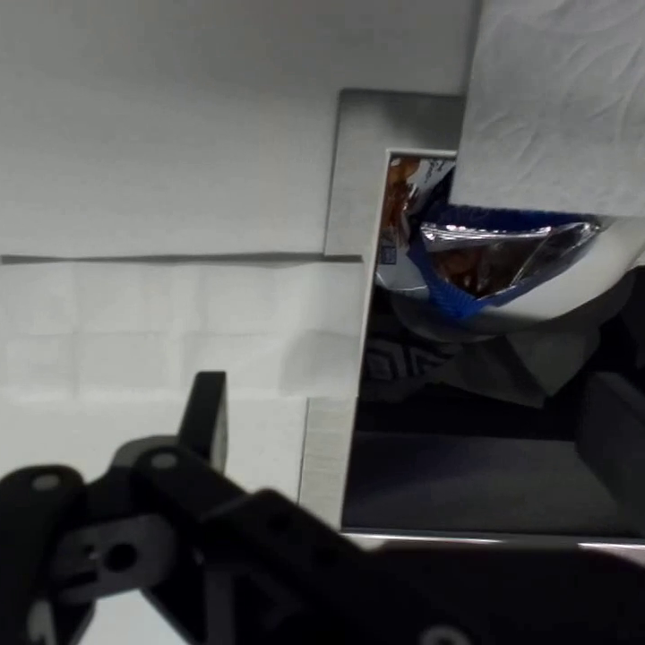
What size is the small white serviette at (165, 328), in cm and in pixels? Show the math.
Real size ≈ 12.7 cm
Endpoints: (4, 330), (361, 327)
Apparent size = √((361 − 4)² + (330 − 327)²) = 357 px
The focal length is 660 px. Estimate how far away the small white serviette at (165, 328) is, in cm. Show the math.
Depth = focal length × real size ÷ apparent size = 660 × 12.7 ÷ 357 = 23.5 cm
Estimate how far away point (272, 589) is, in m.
0.08
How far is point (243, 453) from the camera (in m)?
0.26
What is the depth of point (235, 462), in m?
0.26
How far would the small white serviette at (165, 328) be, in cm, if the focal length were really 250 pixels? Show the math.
Depth = focal length × real size ÷ apparent size = 250 × 12.7 ÷ 357 = 8.9 cm
